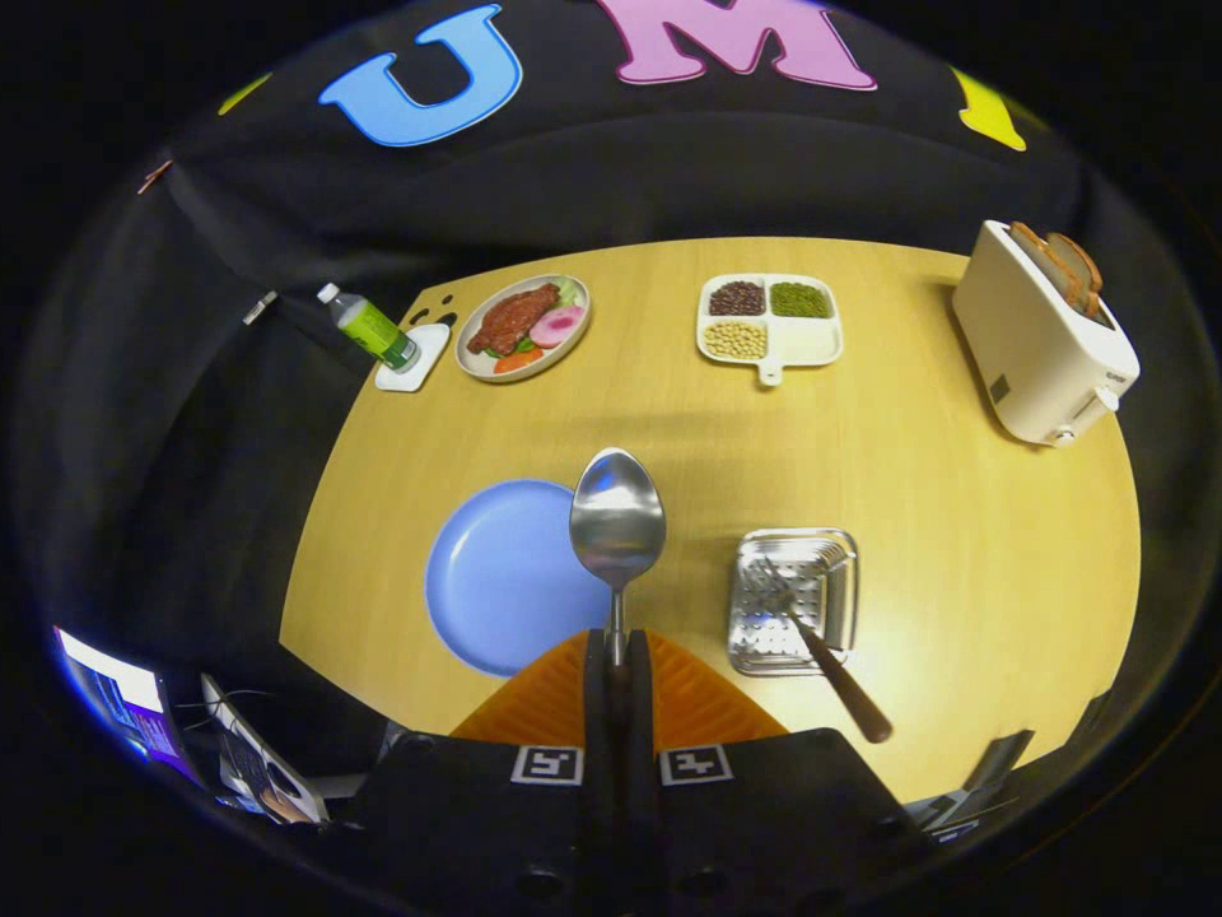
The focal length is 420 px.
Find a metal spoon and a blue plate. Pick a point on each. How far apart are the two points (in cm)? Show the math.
Metal spoon: pixel (615, 520), depth: about 15.3 cm
Blue plate: pixel (513, 594), depth: about 36.7 cm
Offset across the image: about 14.7 cm
Depth offset = 36.7 - 15.3 = 21.4 cm
Total distance = sqrt(offset across the image^2 + depth offset^2) = sqrt(14.7^2 + 21.4^2) = 26.0 cm
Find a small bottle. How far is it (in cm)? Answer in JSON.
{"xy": [360, 320], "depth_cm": 47.7}
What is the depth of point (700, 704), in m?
0.090
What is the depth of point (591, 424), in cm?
43.1
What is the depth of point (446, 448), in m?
0.486
